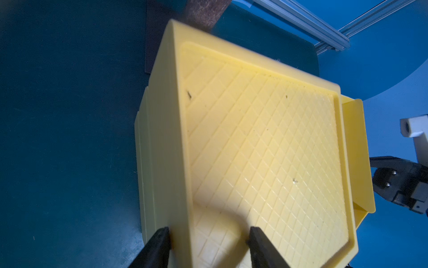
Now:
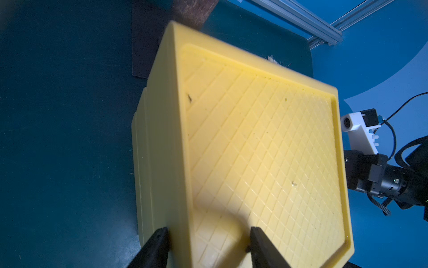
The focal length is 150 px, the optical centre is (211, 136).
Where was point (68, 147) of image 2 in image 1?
[83, 137]
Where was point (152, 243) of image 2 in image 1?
on the gripper
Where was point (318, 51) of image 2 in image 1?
[325, 56]
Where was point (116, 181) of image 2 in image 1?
[126, 171]
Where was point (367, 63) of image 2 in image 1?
[375, 68]
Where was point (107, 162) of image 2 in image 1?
[118, 153]
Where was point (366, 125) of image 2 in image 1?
moved
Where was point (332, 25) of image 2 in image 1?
[340, 31]
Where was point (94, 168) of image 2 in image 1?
[106, 158]
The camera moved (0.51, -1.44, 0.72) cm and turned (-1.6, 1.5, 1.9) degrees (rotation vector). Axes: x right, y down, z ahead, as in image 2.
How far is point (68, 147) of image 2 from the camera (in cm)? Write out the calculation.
Match in image 1: (83, 137)
Lens distortion: small
With the camera's turn undone = (83, 137) rotated by (1.6, -1.5, -1.9) degrees = (76, 137)
Shift in y = 137 - 147 = -10 px
Pixels from centre = 137 - 136 = 1 px
Depth = (focal length · move down - pixels from centre · move ahead) / shift = (150 · (-1.44) - 1 · 0.72) / (-10) = (-216 - 0.72) / (-10) = -216.72 / (-10) = 21.7 cm
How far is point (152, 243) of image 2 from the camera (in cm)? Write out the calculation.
Match in image 1: it moves with the camera, so can't triangulate
Depth ≈ 7.6 cm
